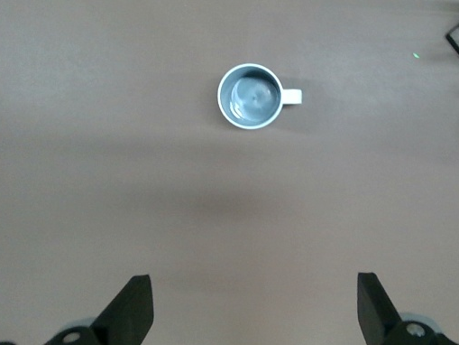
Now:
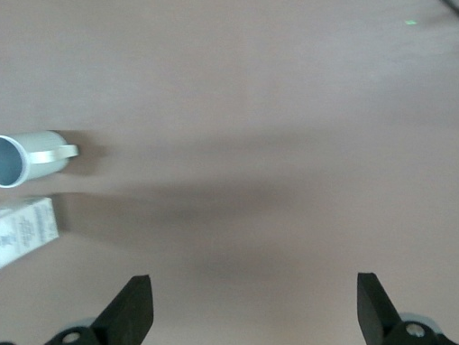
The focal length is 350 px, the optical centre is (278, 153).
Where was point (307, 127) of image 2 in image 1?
[299, 141]
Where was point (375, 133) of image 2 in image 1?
[366, 157]
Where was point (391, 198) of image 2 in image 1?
[372, 224]
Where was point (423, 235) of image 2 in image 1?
[396, 265]
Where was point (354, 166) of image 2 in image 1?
[340, 187]
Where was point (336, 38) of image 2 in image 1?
[343, 57]
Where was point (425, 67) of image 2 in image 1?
[423, 101]
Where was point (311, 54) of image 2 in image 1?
[316, 69]
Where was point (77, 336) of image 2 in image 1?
on the gripper
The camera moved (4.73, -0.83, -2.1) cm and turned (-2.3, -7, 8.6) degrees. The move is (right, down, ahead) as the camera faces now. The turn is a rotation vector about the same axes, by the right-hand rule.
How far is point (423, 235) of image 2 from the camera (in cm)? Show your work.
Same point in image 1: (396, 265)
Lens distortion: small
Without the rotation = (396, 265) rotated by (2.3, 7, -8.6) degrees = (460, 232)
Disparity in x = 460 - 423 = 37 px
Pixels from centre = 460 - 278 = 182 px
Depth = (focal length * move right - pixels from centre * move ahead) / disparity = (350 * 4.73 - 182 * (-2.1)) / 37 = (1655.5 - (-382.2)) / 37 = 2037.7 / 37 = 55.1 cm
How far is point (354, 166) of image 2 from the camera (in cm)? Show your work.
Same point in image 1: (340, 187)
Lens distortion: small
Without the rotation = (340, 187) rotated by (2.3, 7, -8.6) degrees = (388, 161)
Disparity in x = 388 - 354 = 34 px
Pixels from centre = 388 - 278 = 110 px
Depth = (focal length * move right - pixels from centre * move ahead) / disparity = (350 * 4.73 - 110 * (-2.1)) / 34 = (1655.5 - (-231)) / 34 = 1886.5 / 34 = 55.5 cm
